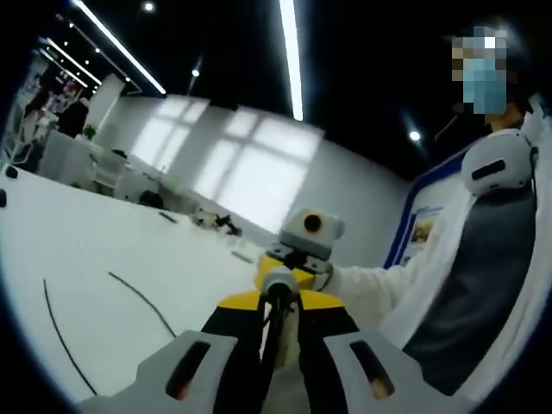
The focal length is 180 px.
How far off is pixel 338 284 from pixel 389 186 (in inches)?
106.51

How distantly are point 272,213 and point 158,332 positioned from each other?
2334mm

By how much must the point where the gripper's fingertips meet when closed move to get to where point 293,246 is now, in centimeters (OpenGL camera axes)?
(1.8, 0.6, -13.2)

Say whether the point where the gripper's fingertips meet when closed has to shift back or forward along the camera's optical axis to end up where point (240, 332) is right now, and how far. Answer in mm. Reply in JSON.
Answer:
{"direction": "back", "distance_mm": 57}

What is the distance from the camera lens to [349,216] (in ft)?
8.057

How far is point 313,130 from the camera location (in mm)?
2686

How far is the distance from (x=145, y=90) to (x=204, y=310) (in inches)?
220.12

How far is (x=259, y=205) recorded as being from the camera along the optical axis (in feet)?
8.631

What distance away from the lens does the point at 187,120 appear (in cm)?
295.9

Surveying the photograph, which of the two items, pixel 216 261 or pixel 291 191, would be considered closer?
pixel 216 261

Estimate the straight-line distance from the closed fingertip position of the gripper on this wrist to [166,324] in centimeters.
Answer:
42.1

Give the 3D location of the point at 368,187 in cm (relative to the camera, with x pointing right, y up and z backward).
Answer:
(134.2, 30.7, -247.2)

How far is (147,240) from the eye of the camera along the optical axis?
70.2 cm

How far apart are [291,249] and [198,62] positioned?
146.66 inches

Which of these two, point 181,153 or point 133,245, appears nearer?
point 133,245

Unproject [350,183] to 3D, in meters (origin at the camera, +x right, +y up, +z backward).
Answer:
(1.058, 0.366, -2.516)

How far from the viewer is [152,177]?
2844mm

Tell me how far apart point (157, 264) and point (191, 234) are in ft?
2.202

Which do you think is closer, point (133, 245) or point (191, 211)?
point (133, 245)

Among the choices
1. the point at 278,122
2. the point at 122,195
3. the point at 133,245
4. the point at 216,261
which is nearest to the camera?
the point at 133,245

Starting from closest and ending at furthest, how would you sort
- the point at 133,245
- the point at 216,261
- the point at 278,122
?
the point at 133,245
the point at 216,261
the point at 278,122

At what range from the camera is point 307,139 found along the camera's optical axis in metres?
2.680

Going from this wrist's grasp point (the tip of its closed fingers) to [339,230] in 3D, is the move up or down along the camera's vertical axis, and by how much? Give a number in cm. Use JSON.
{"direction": "up", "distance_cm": 2.5}

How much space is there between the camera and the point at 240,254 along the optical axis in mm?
1404

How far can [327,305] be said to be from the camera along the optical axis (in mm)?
86

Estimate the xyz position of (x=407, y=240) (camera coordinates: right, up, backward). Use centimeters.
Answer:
(161.7, -40.1, -184.9)

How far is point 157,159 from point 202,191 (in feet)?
4.399
